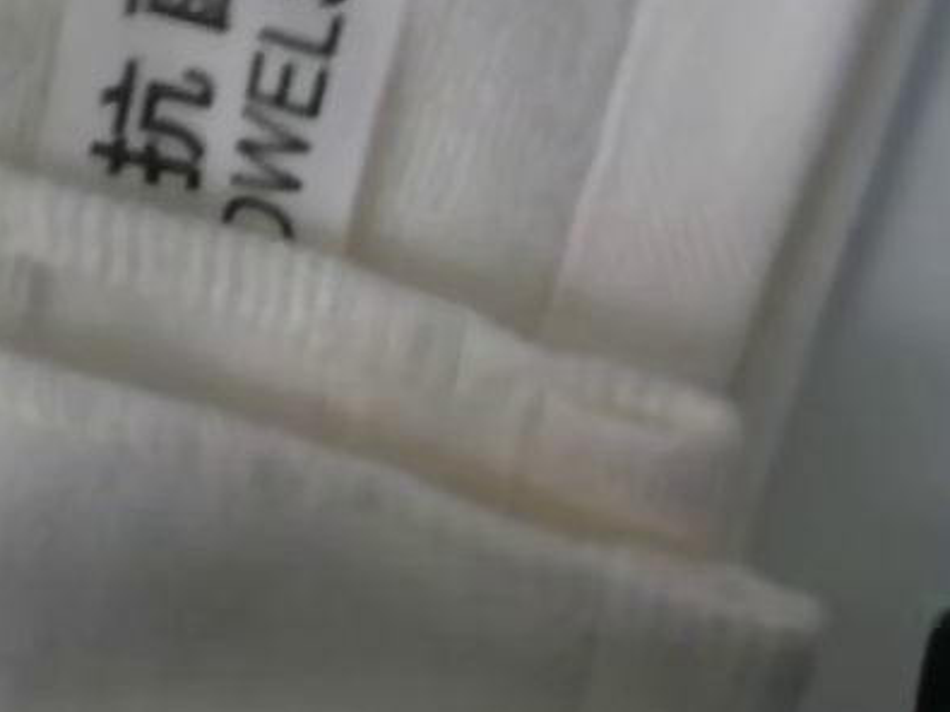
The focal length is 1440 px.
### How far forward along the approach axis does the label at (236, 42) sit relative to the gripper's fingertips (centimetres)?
about 2.8 centimetres

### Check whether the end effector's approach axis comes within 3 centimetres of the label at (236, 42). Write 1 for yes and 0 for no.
0

